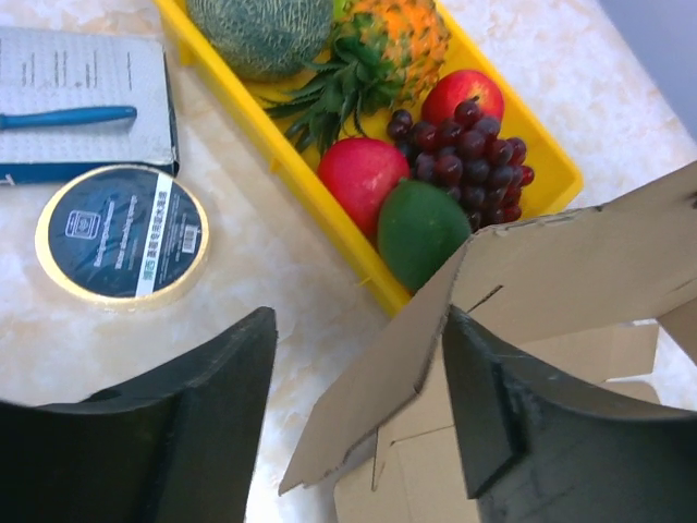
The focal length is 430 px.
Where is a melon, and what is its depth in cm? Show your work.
Location: (265, 38)
Opposite edges: (208, 40), (326, 40)
Span in the image = 326 - 208 = 118 px
Actual span ~ 9.3 cm
Depth = focal length * actual span / span in the image = 430 * 9.3 / 118 = 33.9 cm
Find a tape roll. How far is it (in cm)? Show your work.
Location: (122, 239)
Opposite edges: (47, 205), (202, 267)
Span in the image = sqrt((202 - 47)**2 + (267 - 205)**2) = 167 px
Actual span ~ 10.7 cm
Depth = focal length * actual span / span in the image = 430 * 10.7 / 167 = 27.6 cm
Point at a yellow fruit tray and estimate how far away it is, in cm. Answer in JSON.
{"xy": [558, 184], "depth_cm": 42.1}
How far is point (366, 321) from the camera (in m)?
0.365
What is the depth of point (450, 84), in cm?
38.9
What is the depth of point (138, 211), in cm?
29.6
